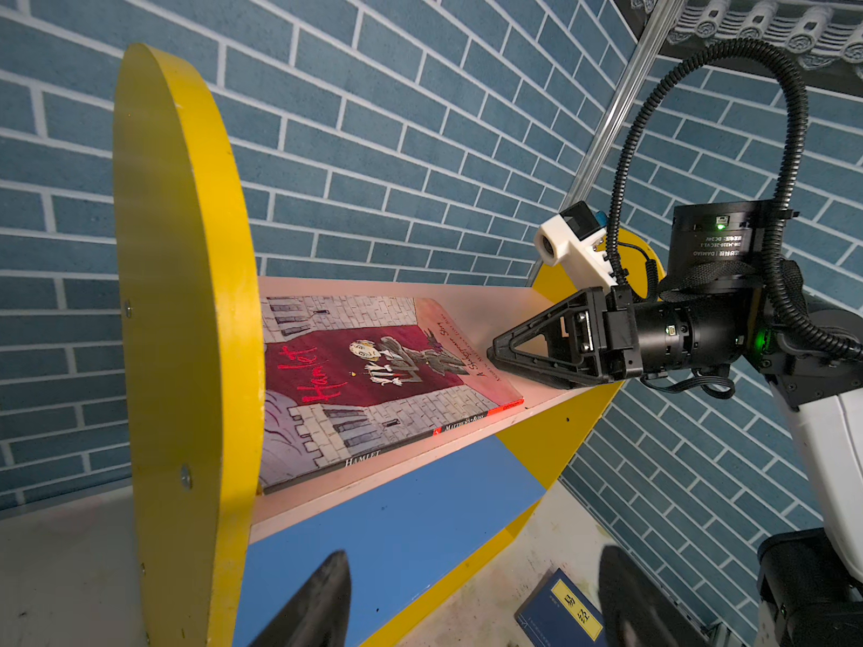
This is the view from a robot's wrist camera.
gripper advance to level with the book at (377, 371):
0.16 m.
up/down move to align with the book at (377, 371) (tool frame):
Down 0.03 m.
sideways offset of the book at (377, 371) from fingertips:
Left 0.06 m.
